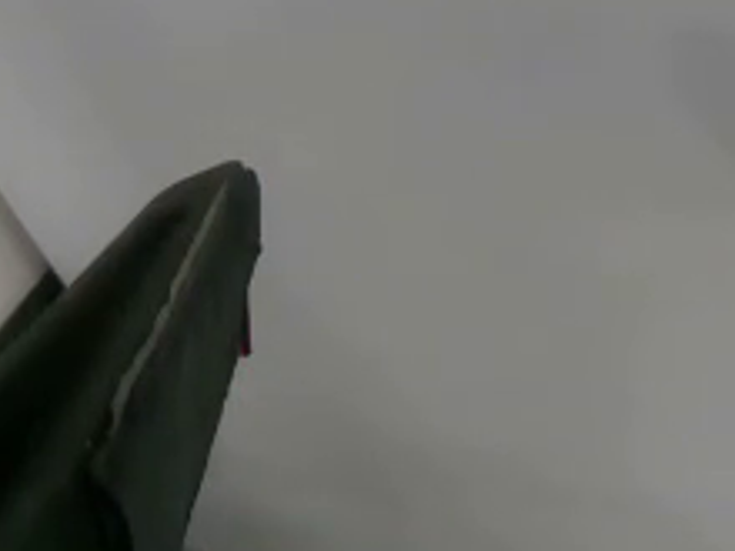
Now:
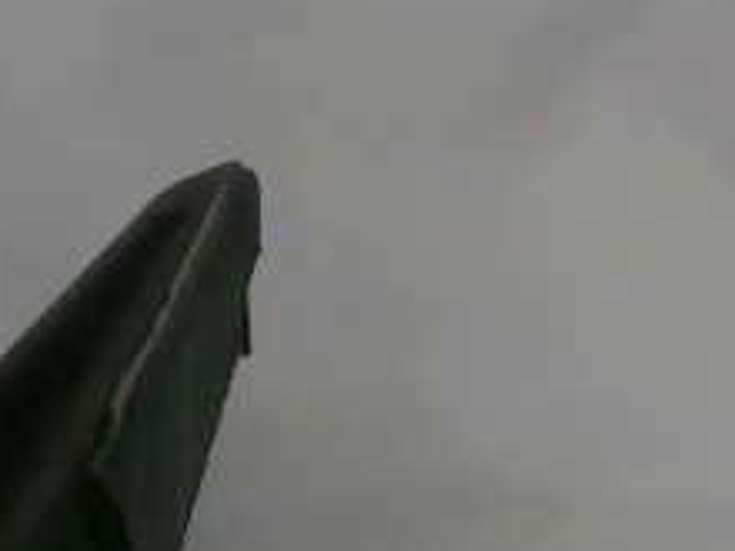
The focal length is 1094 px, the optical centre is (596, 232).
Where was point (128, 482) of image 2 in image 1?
on the gripper
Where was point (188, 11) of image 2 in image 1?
[520, 82]
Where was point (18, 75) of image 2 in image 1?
[328, 118]
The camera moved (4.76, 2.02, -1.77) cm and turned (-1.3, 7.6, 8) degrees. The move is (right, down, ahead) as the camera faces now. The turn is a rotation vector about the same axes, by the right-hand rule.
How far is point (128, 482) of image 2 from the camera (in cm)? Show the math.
In image 1: it moves with the camera, so can't triangulate
Depth by eye ≈ 8.7 cm
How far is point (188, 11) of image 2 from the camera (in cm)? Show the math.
In image 1: (520, 82)
Lens distortion: small
Corrected for the turn = (520, 82) rotated by (1.3, -7.6, -8) degrees = (349, 76)
Disparity in x = 349 - 188 = 161 px
Pixels from centre = 349 - 596 = -247 px
Depth = (focal length × move right - pixels from centre × move ahead) / disparity = (1094 × 4.76 - (-247) × (-1.77)) / 161 = (5207.44 - 437.19) / 161 = 4770.25 / 161 = 29.6 cm
